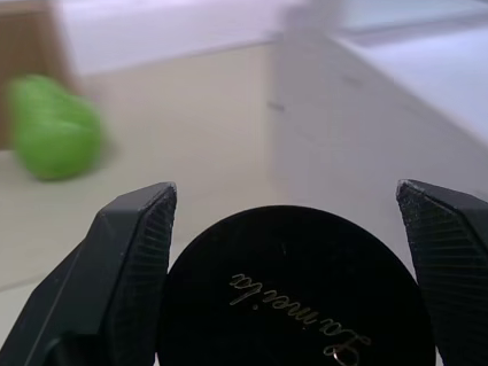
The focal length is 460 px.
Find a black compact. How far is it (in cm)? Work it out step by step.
Pixel: (295, 316)
Edges: (161, 315), (427, 315)
Size in the image = 427 - 161 = 266 px
Physical size: about 4.6 cm
Distance from the camera = focal length * physical size / size in the image = 460 * 4.6 / 266 = 8.0 cm
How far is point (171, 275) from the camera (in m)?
0.084
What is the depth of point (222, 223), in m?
0.090
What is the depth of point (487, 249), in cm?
6.5
